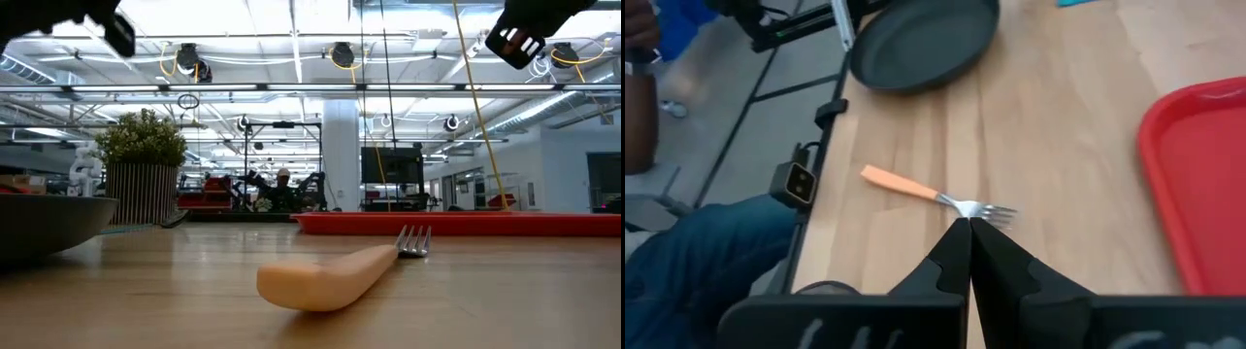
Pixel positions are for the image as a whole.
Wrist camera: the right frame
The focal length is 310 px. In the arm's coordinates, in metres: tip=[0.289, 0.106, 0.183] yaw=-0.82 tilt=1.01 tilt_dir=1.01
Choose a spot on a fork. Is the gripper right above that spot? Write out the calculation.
Fork: at (936, 196)
Where the gripper would land: (1035, 319)
Gap right in the picture ≈ -0.081 m
Gap up in the picture ≈ 0.125 m
Picture right, in the arm's axes = (cos(yaw), sin(yaw)) = (cos(-0.82), sin(-0.82)) = (0.682, -0.731)
Picture up, in the arm's axes = (-sin(yaw), cos(yaw)) = (0.731, 0.682)
Move = gap right · picture right + gap up · picture up = -0.081 · (0.682, -0.731) + 0.125 · (0.731, 0.682) = (0.036, 0.144) m
New position = tip + move = (0.289, 0.106) + (0.036, 0.144) = (0.325, 0.250) m
Length of the move = √(0.036² + 0.144²) = 0.148 m
Lined up (within 0.02 m)? 0.148 ≥ 0.02, so no
